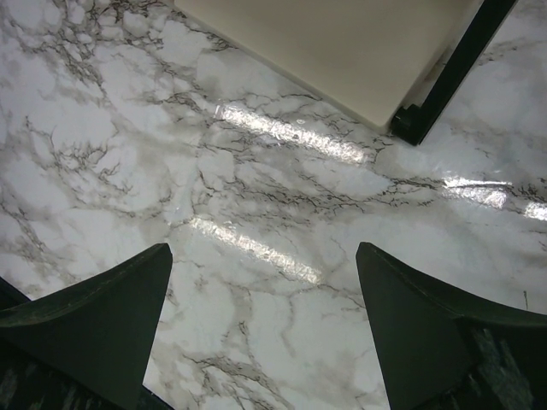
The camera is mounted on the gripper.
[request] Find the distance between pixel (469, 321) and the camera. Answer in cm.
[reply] approx. 6.4 centimeters
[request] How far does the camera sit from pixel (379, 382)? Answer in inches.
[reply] approx. 10.9 inches
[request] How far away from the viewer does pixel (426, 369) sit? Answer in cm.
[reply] approx. 8.2 centimeters
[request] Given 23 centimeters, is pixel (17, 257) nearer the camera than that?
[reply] no
